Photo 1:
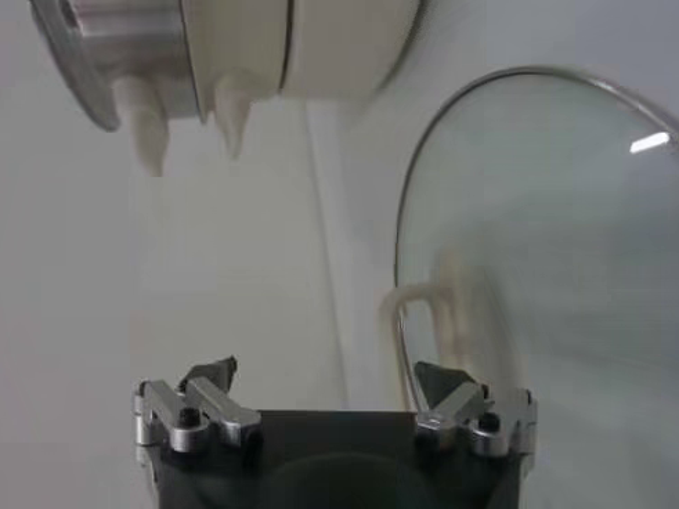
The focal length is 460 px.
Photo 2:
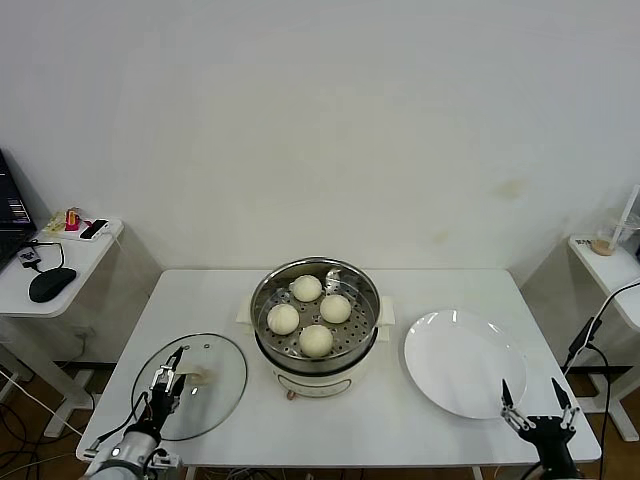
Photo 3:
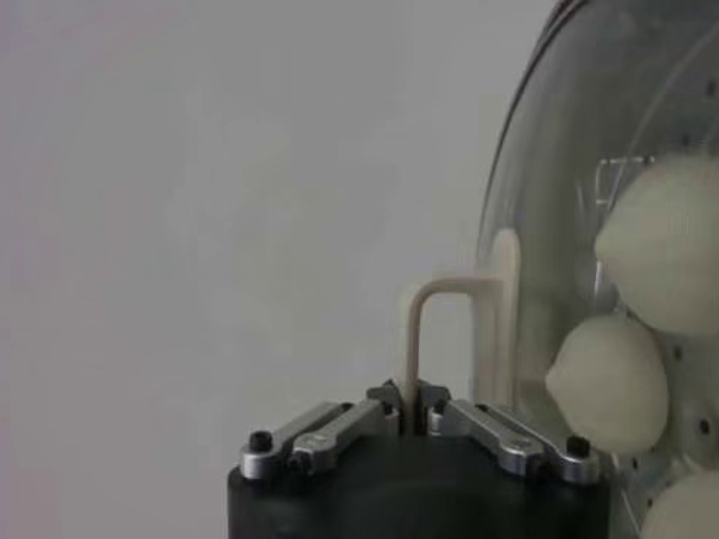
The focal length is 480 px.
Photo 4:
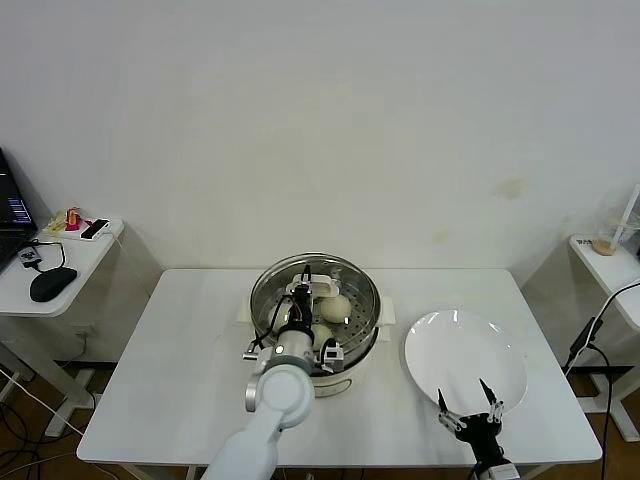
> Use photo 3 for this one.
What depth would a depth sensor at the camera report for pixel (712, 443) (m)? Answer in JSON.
{"value_m": 0.205}
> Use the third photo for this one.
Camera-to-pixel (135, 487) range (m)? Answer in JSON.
{"value_m": 0.500}
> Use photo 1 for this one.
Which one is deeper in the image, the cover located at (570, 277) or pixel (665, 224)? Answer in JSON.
{"value": "cover located at (570, 277)"}
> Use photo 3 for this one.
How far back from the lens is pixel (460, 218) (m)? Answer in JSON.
{"value_m": 0.483}
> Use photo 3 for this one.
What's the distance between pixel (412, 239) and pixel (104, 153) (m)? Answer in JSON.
{"value_m": 0.309}
